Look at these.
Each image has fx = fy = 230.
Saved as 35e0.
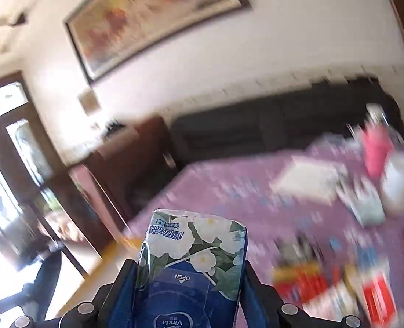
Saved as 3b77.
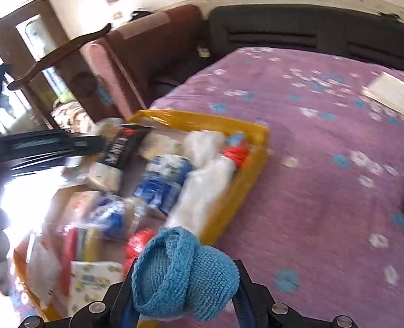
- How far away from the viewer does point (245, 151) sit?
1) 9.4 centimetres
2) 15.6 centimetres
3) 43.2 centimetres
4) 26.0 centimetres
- 4
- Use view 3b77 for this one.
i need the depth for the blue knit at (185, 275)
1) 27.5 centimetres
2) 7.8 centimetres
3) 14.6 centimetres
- 2
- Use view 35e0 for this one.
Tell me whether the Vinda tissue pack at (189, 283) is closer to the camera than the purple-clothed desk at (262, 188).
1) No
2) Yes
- 2
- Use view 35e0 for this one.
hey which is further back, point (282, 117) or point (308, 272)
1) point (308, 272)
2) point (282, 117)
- 2
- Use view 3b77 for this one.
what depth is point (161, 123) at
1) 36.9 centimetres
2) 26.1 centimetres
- 1
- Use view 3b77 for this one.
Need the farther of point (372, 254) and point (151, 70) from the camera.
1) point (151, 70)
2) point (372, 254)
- 1
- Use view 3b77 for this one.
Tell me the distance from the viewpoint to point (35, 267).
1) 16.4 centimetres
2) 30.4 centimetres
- 1
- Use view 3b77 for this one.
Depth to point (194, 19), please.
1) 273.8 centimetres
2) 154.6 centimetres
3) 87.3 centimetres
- 2
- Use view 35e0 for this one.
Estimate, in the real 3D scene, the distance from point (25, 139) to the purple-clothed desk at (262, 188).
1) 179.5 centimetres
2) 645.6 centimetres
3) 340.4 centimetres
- 3
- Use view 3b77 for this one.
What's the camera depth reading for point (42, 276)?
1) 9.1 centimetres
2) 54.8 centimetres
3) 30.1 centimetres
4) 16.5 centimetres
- 4
